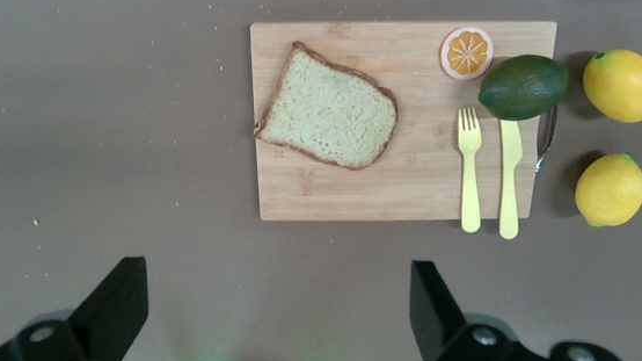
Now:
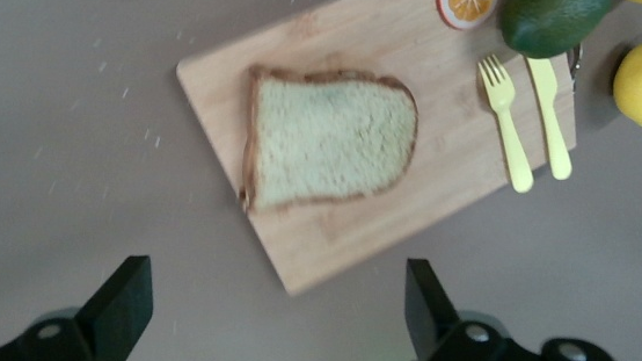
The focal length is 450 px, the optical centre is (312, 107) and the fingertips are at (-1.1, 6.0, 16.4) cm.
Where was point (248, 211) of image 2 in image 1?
[256, 138]
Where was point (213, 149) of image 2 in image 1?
[252, 85]
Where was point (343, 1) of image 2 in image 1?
[372, 24]
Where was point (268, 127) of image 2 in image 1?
[290, 83]
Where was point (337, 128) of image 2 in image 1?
[335, 105]
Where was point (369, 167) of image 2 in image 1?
[348, 145]
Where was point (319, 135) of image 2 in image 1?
[321, 104]
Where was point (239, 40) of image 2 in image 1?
[295, 22]
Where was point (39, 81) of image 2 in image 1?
[172, 1]
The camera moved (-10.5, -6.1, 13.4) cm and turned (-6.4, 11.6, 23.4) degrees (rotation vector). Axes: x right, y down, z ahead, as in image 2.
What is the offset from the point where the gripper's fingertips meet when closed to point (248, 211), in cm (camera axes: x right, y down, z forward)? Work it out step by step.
In image 1: (256, 138)
Lens distortion: small
Corrected for the turn = (256, 138) rotated by (6.4, -11.6, -23.4) degrees = (170, 129)
Parallax in y = 129 - 211 = -82 px
Pixels from centre = 129 - 107 = 22 px
Depth = (focal length × move down - pixels from centre × move ahead) / parallax = (450 × (-6.1) - 22 × 13.4) / (-82) = (-2745 - 294.8) / (-82) = -3039.8 / (-82) = 37.1 cm
Right of the camera = (x - centre x) × depth / focal length = (248 - 312) × 37.1 / 450 = -5.3 cm
Down from the camera = (y - centre y) × depth / focal length = (211 - 107) × 37.1 / 450 = 8.6 cm
From the fingertips = (right, down, depth) - fingertips = (-5.3, 8.6, 37.1) - (-1.1, 6.0, 16.4) = (-4.2, 2.6, 20.7) cm
Would the fingertips close on that exact spot? no
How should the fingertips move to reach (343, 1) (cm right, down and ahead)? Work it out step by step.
In image 1: (372, 24)
Lens distortion: small
Corrected for the turn = (372, 24) rotated by (6.4, -11.6, -23.4) degrees = (234, -27)
Parallax in x = 234 - 343 = -109 px
Pixels from centre = 234 - 312 = -78 px
Depth = (focal length × move right - pixels from centre × move ahead) / parallax = (450 × (-10.5) - (-78) × 13.4) / (-109) = (-4725 - (-1045.2)) / (-109) = -3679.8 / (-109) = 33.8 cm
Right of the camera = (x - centre x) × depth / focal length = (343 - 312) × 33.8 / 450 = 2.3 cm
Down from the camera = (y - centre y) × depth / focal length = (1 - 107) × 33.8 / 450 = -8.0 cm
From the fingertips = (right, down, depth) - fingertips = (2.3, -8.0, 33.8) - (-1.1, 6.0, 16.4) = (3.4, -14.0, 17.4) cm
Would the fingertips close on that exact spot? no
